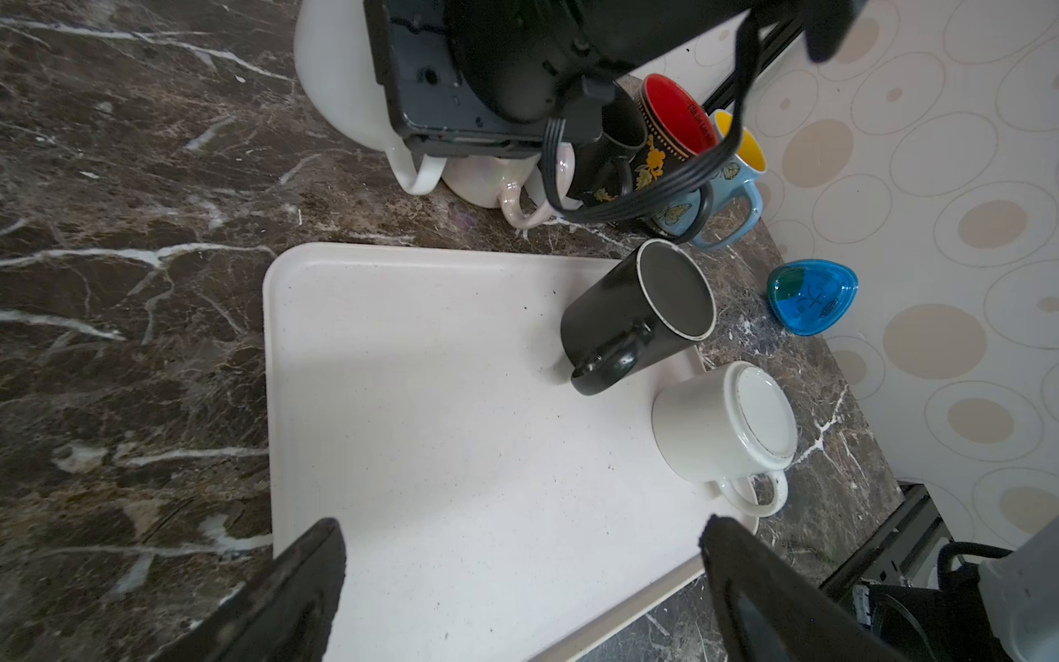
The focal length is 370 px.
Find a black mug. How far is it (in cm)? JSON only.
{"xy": [619, 320], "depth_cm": 27.4}
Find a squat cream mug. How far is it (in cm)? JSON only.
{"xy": [728, 423], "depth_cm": 27.7}
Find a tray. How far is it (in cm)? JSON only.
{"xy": [429, 401], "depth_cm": 25.1}
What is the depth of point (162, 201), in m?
0.223
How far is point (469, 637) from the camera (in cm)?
21.0
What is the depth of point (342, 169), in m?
0.292
